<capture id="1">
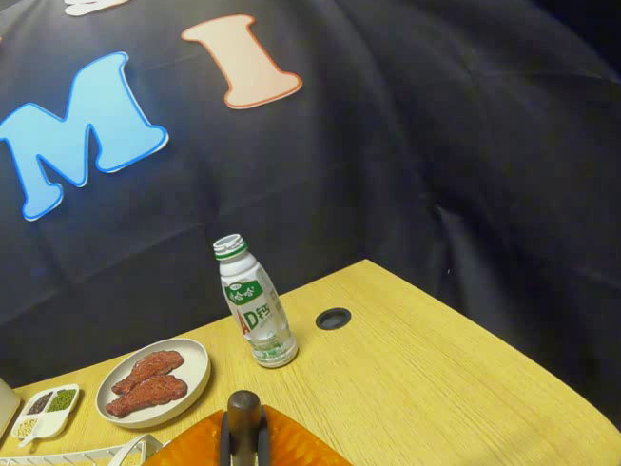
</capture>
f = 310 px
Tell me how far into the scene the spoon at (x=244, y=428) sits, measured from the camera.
9.5 centimeters.
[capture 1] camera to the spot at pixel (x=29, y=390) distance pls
39.0 centimeters.
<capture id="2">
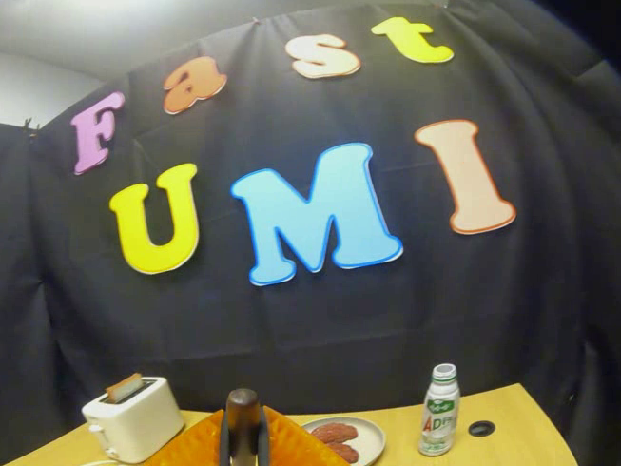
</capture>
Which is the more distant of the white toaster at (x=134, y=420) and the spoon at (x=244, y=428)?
The white toaster.
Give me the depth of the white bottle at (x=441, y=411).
35.9 centimeters.
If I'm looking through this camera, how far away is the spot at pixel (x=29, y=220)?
84.4 centimeters.
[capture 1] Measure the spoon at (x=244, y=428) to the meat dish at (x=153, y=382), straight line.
35.6 centimeters.
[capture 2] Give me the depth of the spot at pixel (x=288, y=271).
71.9 centimeters.
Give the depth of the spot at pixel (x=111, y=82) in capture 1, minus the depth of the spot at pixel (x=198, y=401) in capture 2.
-21.0 centimeters.
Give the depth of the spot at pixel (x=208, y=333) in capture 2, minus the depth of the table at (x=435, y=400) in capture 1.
48.0 centimeters.
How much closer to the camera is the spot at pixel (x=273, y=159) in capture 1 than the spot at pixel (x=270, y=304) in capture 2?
11.5 centimeters.
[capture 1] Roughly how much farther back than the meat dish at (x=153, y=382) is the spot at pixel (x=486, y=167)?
22.1 centimeters.
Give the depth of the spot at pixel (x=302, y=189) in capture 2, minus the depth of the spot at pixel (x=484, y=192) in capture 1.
14.2 centimeters.
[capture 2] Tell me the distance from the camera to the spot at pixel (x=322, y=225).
72.0 centimeters.
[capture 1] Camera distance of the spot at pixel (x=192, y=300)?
56.9 centimeters.
